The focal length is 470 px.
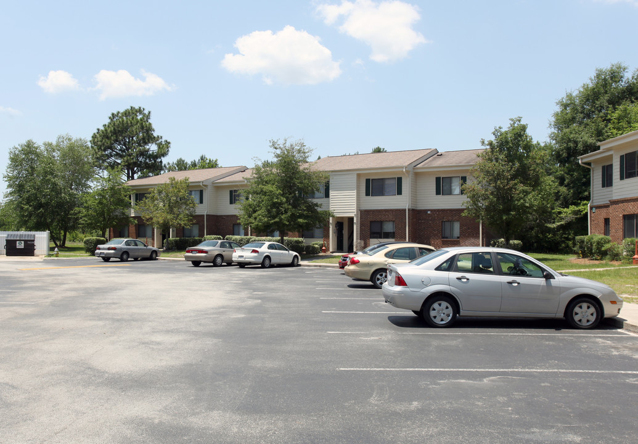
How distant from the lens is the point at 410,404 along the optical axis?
5.11 meters

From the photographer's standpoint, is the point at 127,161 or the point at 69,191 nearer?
the point at 69,191

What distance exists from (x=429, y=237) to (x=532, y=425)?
2856 cm

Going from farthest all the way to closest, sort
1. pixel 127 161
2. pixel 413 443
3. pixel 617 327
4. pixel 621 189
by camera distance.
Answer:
pixel 127 161, pixel 621 189, pixel 617 327, pixel 413 443

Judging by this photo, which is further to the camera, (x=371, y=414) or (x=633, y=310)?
(x=633, y=310)

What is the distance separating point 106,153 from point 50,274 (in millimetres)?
48100

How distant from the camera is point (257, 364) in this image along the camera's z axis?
21.6 ft

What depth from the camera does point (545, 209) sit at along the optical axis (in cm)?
2925

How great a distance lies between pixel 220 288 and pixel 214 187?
90.2 ft

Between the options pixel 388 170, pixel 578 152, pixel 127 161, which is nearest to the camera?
pixel 388 170

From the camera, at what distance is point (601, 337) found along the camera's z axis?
8734mm

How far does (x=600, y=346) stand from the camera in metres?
7.97

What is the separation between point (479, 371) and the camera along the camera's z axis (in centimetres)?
640

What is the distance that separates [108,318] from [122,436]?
6.44 meters

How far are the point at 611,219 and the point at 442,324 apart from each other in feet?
67.2

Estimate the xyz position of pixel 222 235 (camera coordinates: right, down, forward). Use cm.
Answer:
(-851, 122, 4156)

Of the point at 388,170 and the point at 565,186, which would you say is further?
the point at 565,186

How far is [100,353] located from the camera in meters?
7.17

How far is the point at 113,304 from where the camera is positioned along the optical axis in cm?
1201

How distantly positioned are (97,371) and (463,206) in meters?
28.0

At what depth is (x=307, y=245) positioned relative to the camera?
33.1 metres

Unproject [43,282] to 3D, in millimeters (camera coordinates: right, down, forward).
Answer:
(-9921, 2186, 17016)

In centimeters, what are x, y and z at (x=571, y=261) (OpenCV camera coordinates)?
(1312, 206, 2453)
